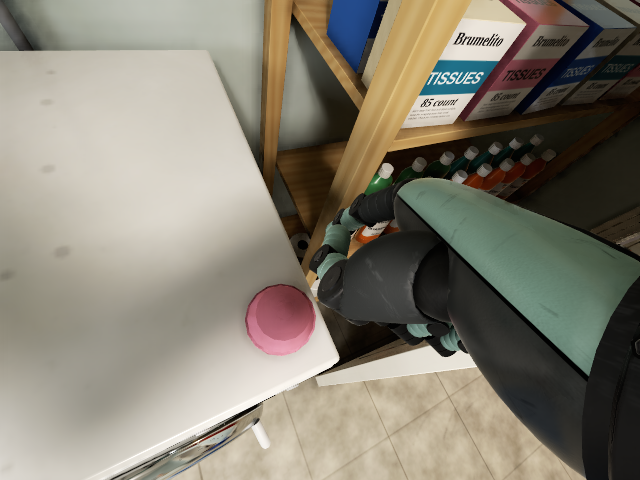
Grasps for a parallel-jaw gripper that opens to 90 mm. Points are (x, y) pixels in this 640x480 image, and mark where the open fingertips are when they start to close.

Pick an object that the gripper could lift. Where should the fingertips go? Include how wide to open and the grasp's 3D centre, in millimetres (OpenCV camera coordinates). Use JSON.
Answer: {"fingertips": [[237, 302], [322, 337]], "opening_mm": 87, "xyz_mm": [-37, 75, 258]}

